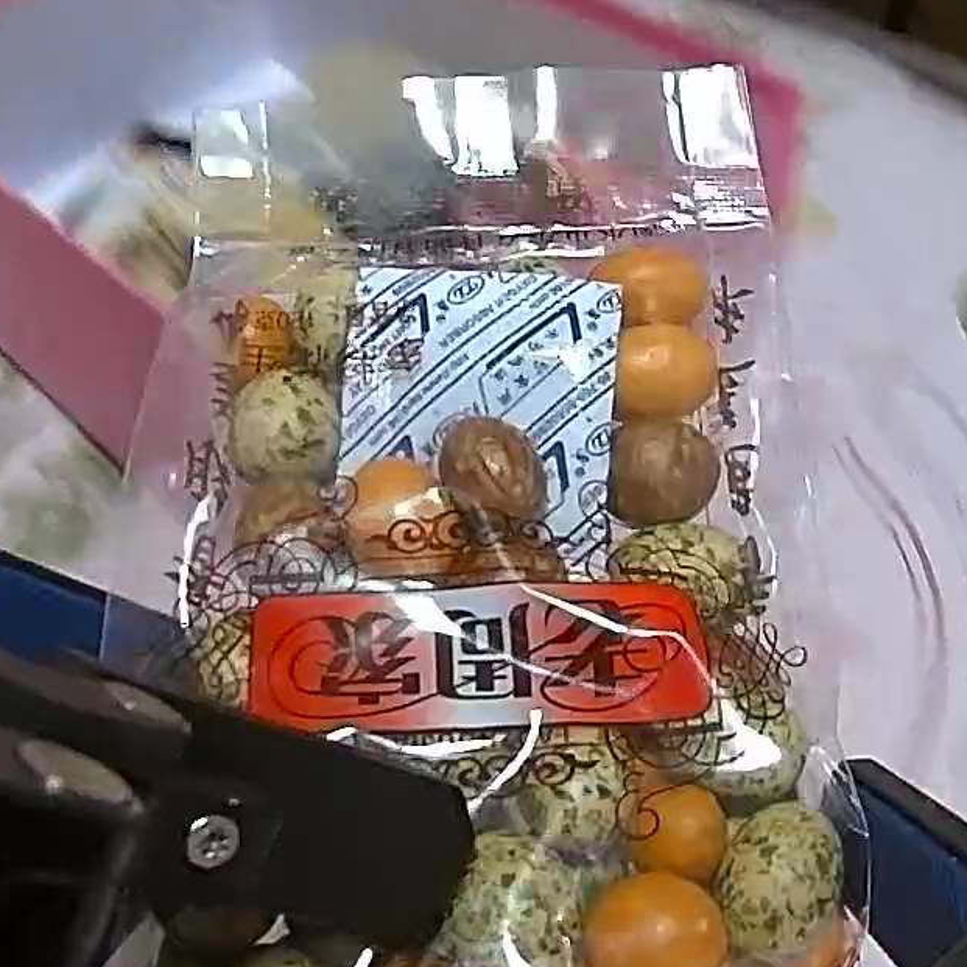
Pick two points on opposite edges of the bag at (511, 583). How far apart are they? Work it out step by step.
True size ≈ 8.6 cm
Edges: (143, 601), (813, 570)
Apparent size = √((813 − 143)² + (601 − 570)²) = 671 px
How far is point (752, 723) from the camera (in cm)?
12.9
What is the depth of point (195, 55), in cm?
49.8
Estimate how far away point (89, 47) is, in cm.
45.3
